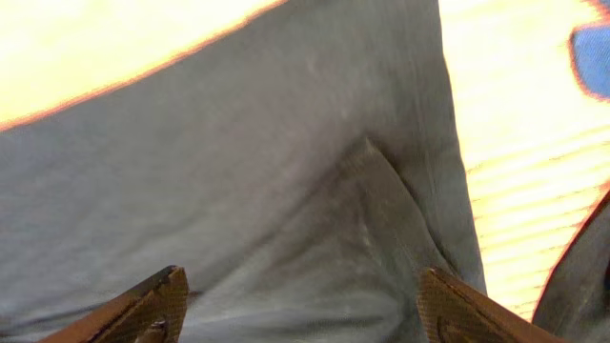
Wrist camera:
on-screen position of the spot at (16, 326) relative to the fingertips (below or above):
Below.
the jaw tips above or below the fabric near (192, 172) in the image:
Below.
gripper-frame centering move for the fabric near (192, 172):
8.2 centimeters left and 2.5 centimeters down.
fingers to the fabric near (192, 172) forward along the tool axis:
13.4 centimeters.
